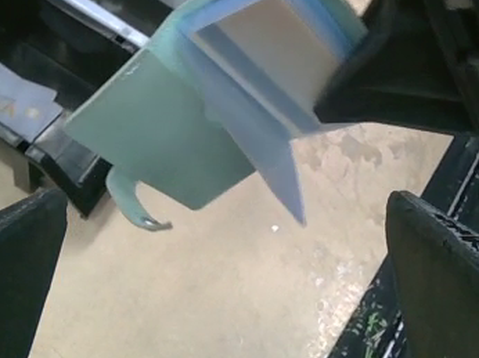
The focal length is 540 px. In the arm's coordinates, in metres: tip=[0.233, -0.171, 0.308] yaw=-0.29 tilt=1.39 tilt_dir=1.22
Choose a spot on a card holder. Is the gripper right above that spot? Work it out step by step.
Card holder: at (208, 109)
Going straight down, the gripper lands at: (122, 351)
Error right in the picture ≈ 0.013 m
Error up in the picture ≈ 0.086 m
Picture right, in the arm's axes = (cos(yaw), sin(yaw)) = (cos(-0.29), sin(-0.29)) = (0.958, -0.286)
Picture up, in the arm's axes = (-sin(yaw), cos(yaw)) = (0.286, 0.958)
Move = error right × picture right + error up × picture up = 0.013 × (0.958, -0.286) + 0.086 × (0.286, 0.958) = (0.037, 0.079) m
New position = tip + move = (0.233, -0.171) + (0.037, 0.079) = (0.270, -0.092) m
Length of the move = √(0.037² + 0.079²) = 0.087 m
Lined up (within 0.02 m)? 0.087 ≥ 0.02, so no
